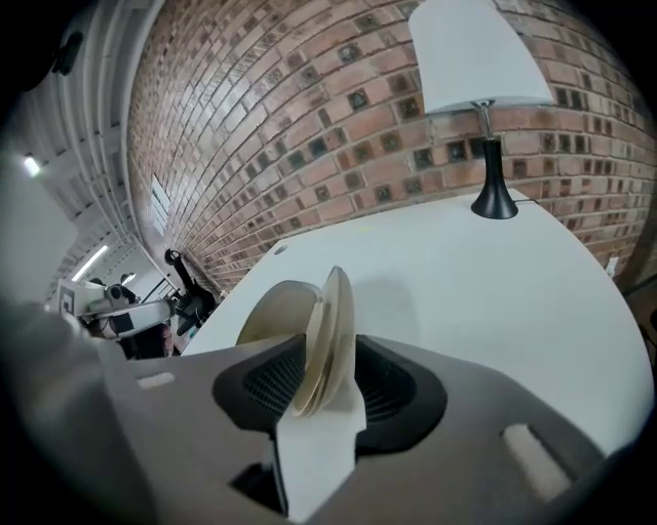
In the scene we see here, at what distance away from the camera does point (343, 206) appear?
0.448 metres

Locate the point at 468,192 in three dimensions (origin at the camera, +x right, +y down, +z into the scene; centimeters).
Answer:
(33.7, -16.8, 28.6)

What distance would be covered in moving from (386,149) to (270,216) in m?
0.469

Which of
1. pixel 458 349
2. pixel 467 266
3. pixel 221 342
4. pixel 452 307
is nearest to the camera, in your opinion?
pixel 458 349

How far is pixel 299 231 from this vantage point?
57.6cm

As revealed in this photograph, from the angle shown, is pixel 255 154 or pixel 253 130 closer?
pixel 253 130

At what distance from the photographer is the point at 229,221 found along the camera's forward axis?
69.8 cm

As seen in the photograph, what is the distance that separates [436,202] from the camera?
328 millimetres

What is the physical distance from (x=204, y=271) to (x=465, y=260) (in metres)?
1.963

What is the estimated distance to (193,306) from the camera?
1.319 m

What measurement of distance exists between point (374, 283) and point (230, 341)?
298mm

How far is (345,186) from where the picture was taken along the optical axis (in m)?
0.405

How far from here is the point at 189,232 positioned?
971 mm

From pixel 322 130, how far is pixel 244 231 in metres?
0.580

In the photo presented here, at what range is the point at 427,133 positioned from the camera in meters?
0.250

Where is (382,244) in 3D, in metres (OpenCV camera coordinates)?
(0.103, -0.032, 0.299)

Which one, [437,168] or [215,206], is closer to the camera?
[437,168]
